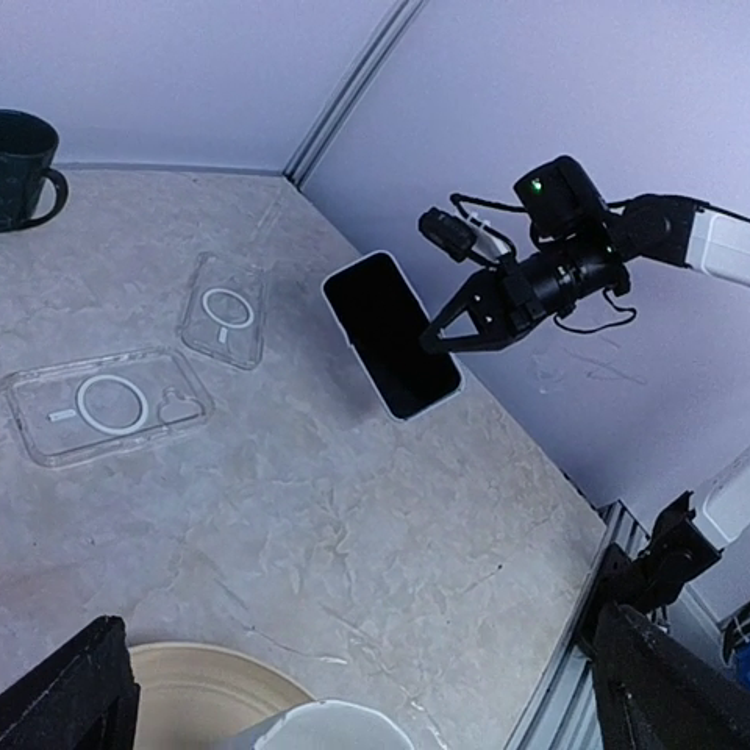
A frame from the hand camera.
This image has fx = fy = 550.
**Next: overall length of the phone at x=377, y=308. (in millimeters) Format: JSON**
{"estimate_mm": 146}

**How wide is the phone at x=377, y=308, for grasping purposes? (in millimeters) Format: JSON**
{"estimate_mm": 71}

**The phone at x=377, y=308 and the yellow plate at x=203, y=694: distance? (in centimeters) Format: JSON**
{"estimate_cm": 34.5}

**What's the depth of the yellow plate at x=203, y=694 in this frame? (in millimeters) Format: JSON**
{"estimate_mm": 266}

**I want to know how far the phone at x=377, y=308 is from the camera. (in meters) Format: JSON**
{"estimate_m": 0.492}

